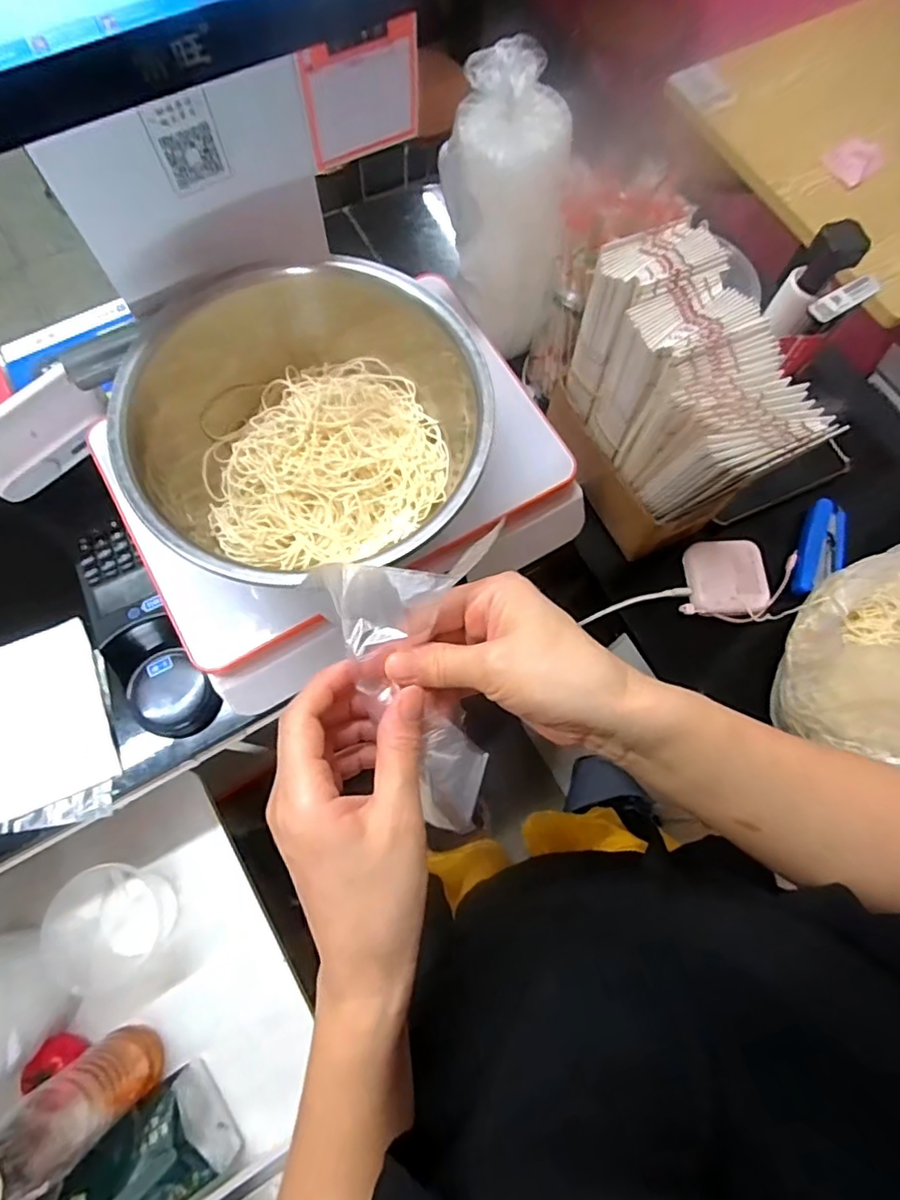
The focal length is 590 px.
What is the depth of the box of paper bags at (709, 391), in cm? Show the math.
Opposite edges: (603, 246), (733, 495)
Physical size ≈ 24.0 cm
Size in pixels = √((733 − 603)² + (495 − 246)²) = 281 px
Depth = focal length × physical size ÷ size in pixels = 590 × 24.0 ÷ 281 = 50.4 cm
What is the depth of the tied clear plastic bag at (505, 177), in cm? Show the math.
Opposite edges: (526, 34), (493, 345)
Physical size ≈ 26.9 cm
Size in pixels = √((526 − 493)² + (345 − 34)²) = 313 px
Depth = focal length × physical size ÷ size in pixels = 590 × 26.9 ÷ 313 = 50.7 cm
